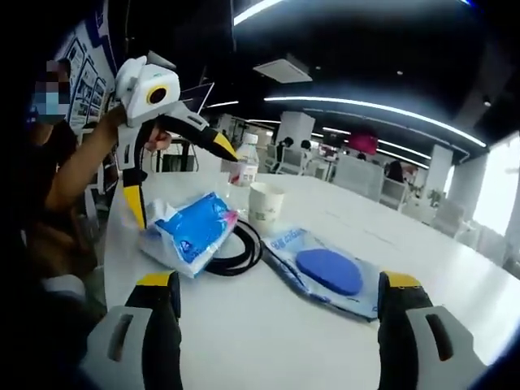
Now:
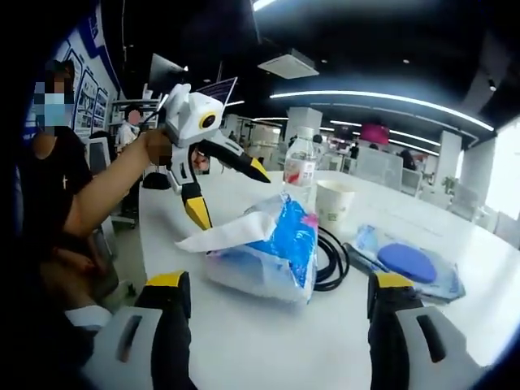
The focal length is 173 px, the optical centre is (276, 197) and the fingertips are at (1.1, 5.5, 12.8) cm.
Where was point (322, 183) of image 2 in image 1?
[254, 184]
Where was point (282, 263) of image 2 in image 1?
[172, 238]
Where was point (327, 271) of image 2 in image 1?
[236, 260]
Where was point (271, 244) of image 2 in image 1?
[171, 225]
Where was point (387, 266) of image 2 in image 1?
[299, 269]
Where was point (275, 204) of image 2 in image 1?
[198, 198]
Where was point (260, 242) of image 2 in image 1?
[161, 221]
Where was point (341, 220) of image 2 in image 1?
[271, 220]
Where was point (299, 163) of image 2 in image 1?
[240, 166]
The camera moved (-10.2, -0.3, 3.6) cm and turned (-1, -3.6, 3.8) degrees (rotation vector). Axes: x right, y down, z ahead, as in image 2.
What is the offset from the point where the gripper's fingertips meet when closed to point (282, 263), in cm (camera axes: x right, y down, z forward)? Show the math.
In image 1: (172, 238)
Lens distortion: too large to triangulate
Estimated depth ≈ 12.7 cm
Right of the camera ≈ 0.4 cm
Down from the camera ≈ 5.1 cm
Offset = (right, down, depth) - fingertips = (0.4, 5.1, 12.7) - (1.1, 5.5, 12.8) = (-0.7, -0.4, -0.1) cm
Would closing now pinch that exact spot? yes
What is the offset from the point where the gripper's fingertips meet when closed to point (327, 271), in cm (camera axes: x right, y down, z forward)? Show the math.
In image 1: (236, 260)
Lens distortion: too large to triangulate
Estimated depth ≈ 18.8 cm
Right of the camera ≈ 6.0 cm
Down from the camera ≈ 8.9 cm
Offset = (right, down, depth) - fingertips = (6.0, 8.9, 18.8) - (1.1, 5.5, 12.8) = (4.9, 3.4, 6.0) cm
Would closing now pinch that exact spot? no
